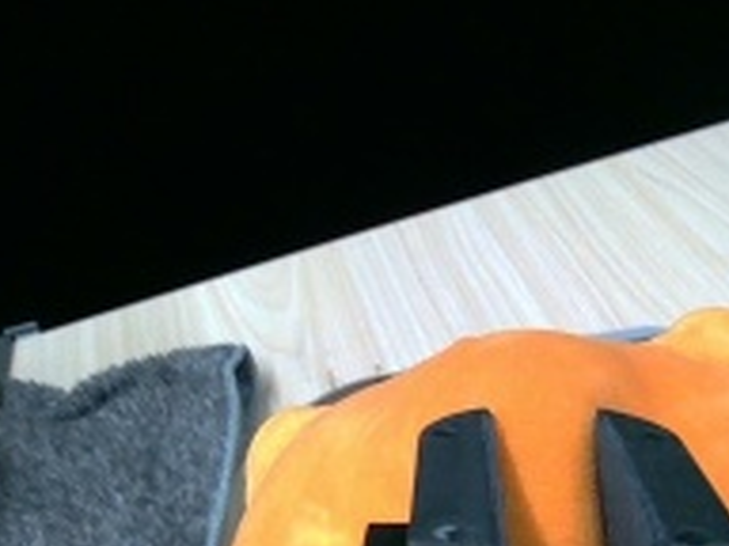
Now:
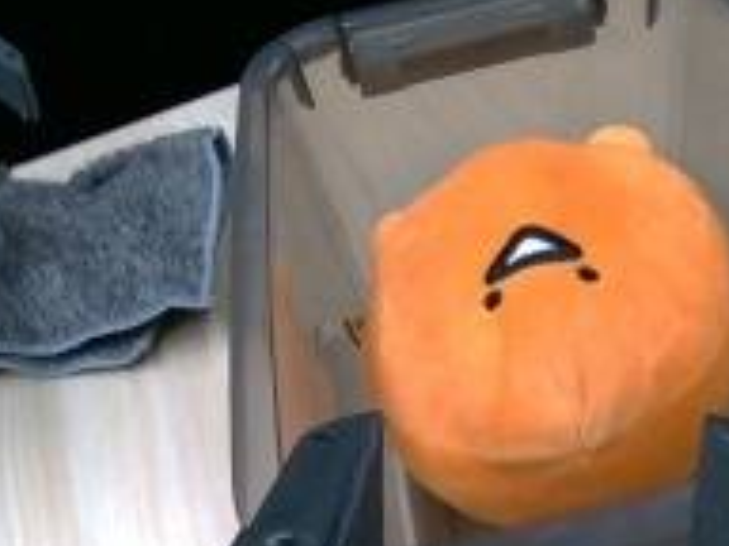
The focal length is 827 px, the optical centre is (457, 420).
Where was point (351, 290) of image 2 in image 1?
out of view
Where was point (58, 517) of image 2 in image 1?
out of view
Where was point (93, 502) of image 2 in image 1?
out of view
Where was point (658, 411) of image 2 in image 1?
out of view
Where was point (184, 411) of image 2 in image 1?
out of view
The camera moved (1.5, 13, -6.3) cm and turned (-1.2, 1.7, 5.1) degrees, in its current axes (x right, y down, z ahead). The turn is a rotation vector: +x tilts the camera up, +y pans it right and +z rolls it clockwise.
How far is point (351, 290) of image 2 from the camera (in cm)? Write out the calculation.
In image 1: out of view, so can't triangulate
Depth by eye ≈ 31.4 cm
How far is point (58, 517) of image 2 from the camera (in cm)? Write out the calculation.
In image 1: out of view, so can't triangulate
Depth by eye ≈ 33.5 cm
